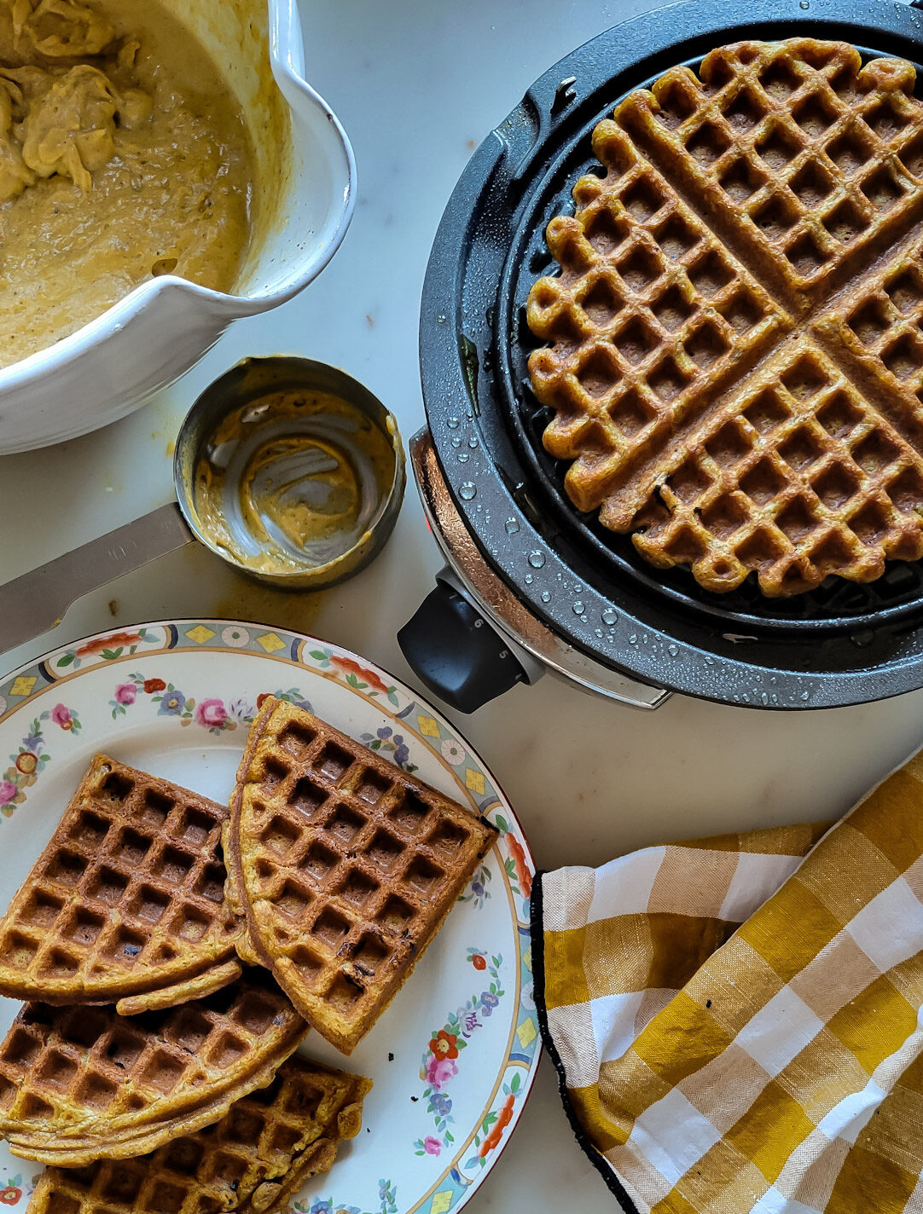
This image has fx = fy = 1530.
The waffle iron knob at column 459, row 650 — how wide is it in reality, in millimeters?
The estimated width of the waffle iron knob at column 459, row 650 is 40 mm.
Can I get the width of the batter smeared in measuring cup at column 294, row 480, in millimeters?
The batter smeared in measuring cup at column 294, row 480 is roughly 79 mm across.
